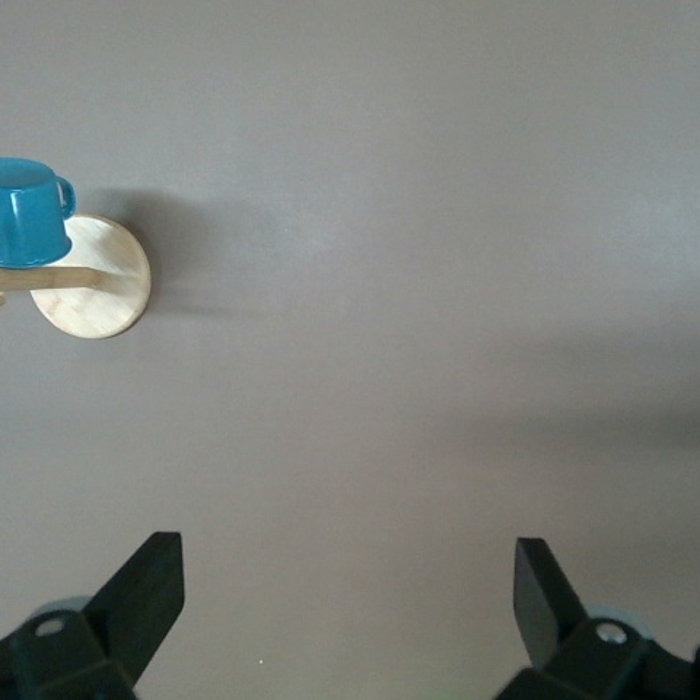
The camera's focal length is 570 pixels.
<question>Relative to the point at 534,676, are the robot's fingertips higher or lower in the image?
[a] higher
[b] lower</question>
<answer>a</answer>
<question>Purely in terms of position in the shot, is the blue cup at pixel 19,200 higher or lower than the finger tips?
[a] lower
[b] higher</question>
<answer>b</answer>
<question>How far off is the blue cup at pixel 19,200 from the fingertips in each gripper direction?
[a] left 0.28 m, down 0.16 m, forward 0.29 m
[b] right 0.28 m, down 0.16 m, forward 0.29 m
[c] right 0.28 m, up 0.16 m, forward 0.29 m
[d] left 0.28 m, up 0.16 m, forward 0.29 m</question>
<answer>d</answer>
